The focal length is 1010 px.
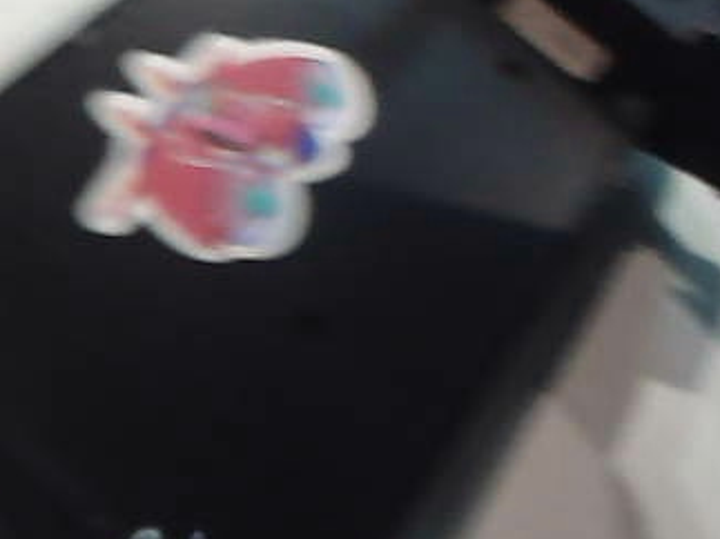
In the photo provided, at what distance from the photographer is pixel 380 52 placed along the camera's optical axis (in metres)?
0.164

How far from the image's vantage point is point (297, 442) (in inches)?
5.25

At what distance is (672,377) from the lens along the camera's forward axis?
21.5 cm

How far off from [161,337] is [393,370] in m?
0.033

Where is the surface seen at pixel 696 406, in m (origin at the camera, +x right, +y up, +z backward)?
(0.067, -0.027, -0.216)

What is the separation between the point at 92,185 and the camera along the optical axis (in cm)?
13.5

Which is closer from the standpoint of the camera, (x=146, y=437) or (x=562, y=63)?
(x=146, y=437)

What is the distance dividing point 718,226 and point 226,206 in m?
0.137

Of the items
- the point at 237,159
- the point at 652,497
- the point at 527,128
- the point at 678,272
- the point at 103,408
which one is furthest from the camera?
the point at 678,272

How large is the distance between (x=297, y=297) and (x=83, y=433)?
0.117ft

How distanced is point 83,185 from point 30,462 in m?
0.038

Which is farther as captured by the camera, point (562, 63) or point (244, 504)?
point (562, 63)

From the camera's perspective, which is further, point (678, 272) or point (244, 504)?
point (678, 272)

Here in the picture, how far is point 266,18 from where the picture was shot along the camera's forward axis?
0.516ft

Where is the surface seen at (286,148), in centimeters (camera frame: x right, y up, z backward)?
(-1.1, 1.8, -15.0)

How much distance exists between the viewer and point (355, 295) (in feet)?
0.478

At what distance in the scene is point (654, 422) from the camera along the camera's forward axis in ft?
0.684

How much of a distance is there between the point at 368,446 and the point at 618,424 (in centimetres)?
8.2

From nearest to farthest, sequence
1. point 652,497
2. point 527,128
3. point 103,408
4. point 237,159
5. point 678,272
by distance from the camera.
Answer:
point 103,408, point 237,159, point 527,128, point 652,497, point 678,272

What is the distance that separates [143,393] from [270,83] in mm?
53

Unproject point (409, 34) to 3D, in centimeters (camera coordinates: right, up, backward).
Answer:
(0.8, 3.9, -16.8)

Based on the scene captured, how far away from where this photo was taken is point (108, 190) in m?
0.135

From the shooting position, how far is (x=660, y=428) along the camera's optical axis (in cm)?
20.9
